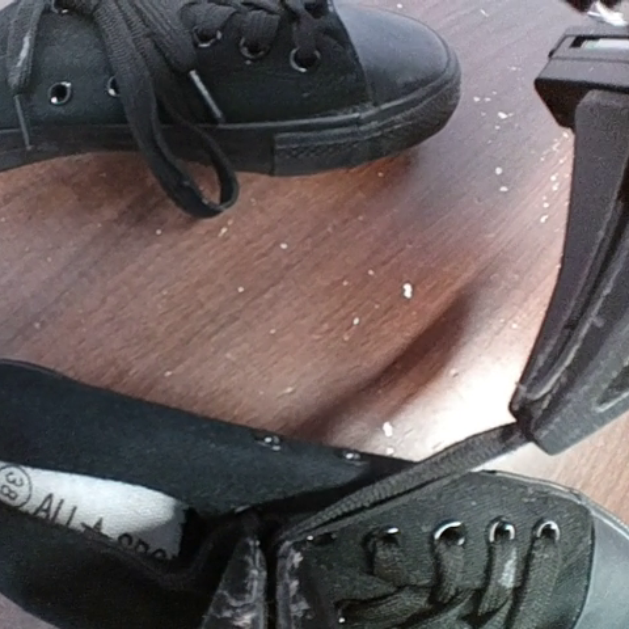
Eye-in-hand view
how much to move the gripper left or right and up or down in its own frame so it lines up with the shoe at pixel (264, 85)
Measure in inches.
0.1 to the left, 4.1 up

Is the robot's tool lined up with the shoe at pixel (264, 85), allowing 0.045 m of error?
No.

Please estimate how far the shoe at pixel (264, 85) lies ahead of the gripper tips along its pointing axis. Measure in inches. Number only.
3.3

